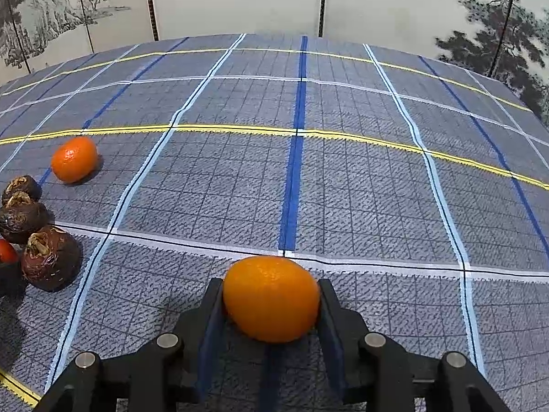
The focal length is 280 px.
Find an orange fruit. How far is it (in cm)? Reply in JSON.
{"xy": [269, 296], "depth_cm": 9.5}
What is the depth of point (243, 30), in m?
0.671
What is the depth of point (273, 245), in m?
0.145
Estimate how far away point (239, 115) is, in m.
0.225
